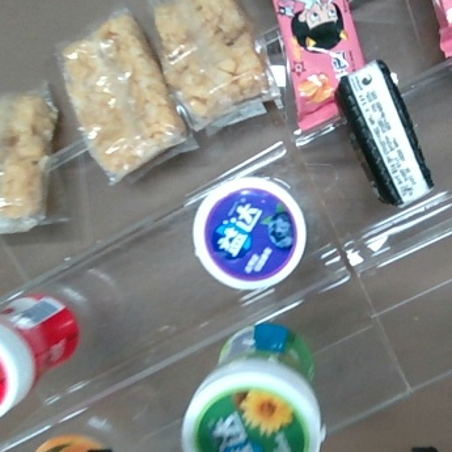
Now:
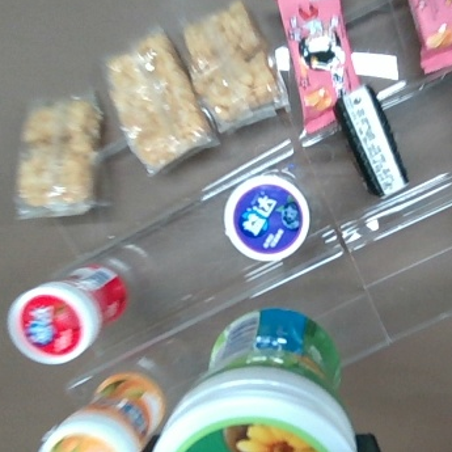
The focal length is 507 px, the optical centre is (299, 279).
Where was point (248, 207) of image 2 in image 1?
[224, 219]
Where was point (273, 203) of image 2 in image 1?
[257, 213]
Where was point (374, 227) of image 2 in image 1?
[383, 245]
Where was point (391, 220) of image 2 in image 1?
[409, 237]
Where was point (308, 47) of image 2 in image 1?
[303, 23]
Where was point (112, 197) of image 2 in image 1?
[69, 211]
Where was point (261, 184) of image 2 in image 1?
[241, 188]
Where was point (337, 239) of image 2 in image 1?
[341, 260]
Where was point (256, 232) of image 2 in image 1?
[235, 252]
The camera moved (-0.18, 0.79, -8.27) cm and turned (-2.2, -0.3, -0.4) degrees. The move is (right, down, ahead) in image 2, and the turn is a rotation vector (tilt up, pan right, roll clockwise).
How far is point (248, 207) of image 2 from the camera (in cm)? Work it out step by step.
Match in image 1: (224, 219)
Lens distortion: small
Corrected for the turn = (224, 219) rotated by (2.2, 0.3, 0.4) degrees = (227, 199)
Shift in x = 227 − 248 = -21 px
Pixels from centre = 227 − 299 = -72 px
Depth = (focal length × move right − pixels from centre × move ahead) / shift = (507 × (-0.18) − (-72) × (-8.27)) / (-21) = (-91.26 − 595.44) / (-21) = -686.7 / (-21) = 32.7 cm
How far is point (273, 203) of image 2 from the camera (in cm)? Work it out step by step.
Match in image 1: (257, 213)
Lens distortion: small
Corrected for the turn = (257, 213) rotated by (2.2, 0.3, 0.4) degrees = (260, 193)
Shift in x = 260 − 273 = -13 px
Pixels from centre = 260 − 299 = -39 px
Depth = (focal length × move right − pixels from centre × move ahead) / shift = (507 × (-0.18) − (-39) × (-8.27)) / (-13) = (-91.26 − 322.53) / (-13) = -413.79 / (-13) = 31.8 cm
